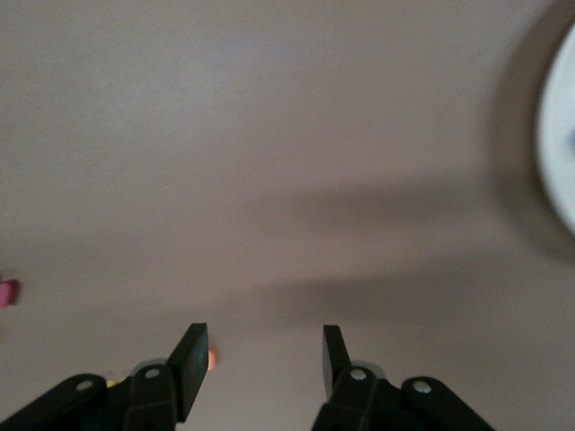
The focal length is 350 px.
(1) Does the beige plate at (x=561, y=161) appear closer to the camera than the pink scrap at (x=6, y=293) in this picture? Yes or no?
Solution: yes
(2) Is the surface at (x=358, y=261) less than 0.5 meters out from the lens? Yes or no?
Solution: yes
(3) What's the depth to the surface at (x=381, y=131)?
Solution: 0.228 meters
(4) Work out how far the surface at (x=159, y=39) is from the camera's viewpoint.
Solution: 0.220 meters
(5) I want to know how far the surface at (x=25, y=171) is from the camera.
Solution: 0.241 meters
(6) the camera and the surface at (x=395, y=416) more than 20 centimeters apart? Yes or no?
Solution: no
